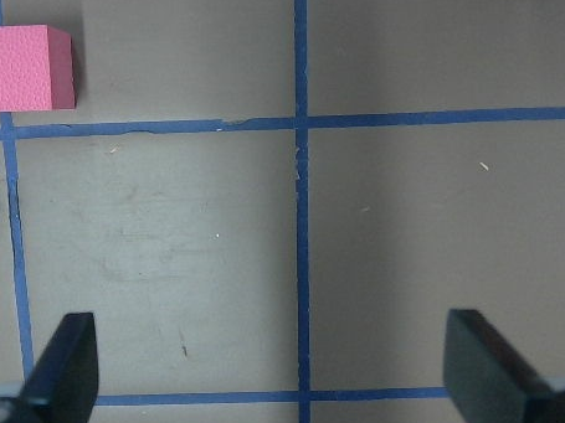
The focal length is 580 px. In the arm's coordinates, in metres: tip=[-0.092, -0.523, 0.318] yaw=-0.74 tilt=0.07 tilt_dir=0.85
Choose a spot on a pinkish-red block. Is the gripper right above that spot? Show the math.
Pinkish-red block: at (18, 65)
Spot straight below the gripper: (252, 173)
Error right in the image ≈ -0.166 m
Error up in the image ≈ 0.087 m
Image right, in the arm's axes = (cos(yaw), sin(yaw)) = (cos(-0.74), sin(-0.74)) = (0.738, -0.674)
Image up, in the arm's axes = (-sin(yaw), cos(yaw)) = (0.674, 0.738)
Move = error right · image right + error up · image up = -0.166 · (0.738, -0.674) + 0.087 · (0.674, 0.738) = (-0.064, 0.176) m
Target = tip + move = (-0.092, -0.523) + (-0.064, 0.176) = (-0.156, -0.347) m
Distance to move = √((-0.064)² + 0.176²) = 0.187 m
Lined up (within 0.02 m)? 0.187 ≥ 0.02, so no
